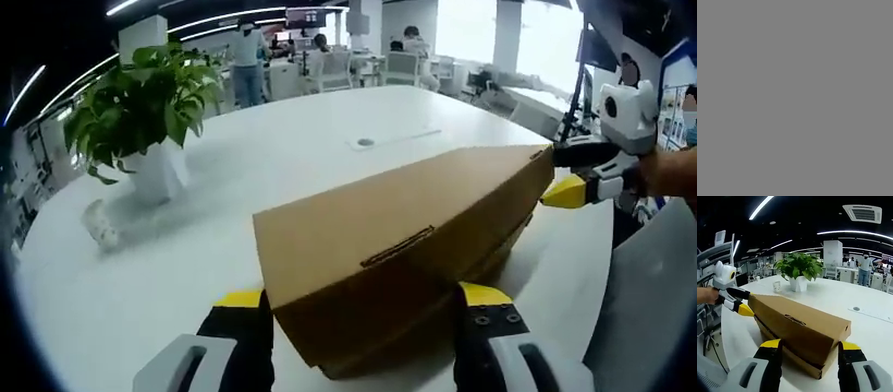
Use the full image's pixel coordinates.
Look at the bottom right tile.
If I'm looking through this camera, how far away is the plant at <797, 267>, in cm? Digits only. 58.3
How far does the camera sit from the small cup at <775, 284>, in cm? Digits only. 73.0
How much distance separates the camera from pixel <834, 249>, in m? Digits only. 4.232
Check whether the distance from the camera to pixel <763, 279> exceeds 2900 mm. no
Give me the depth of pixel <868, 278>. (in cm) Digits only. 196.8
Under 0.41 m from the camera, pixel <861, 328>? yes
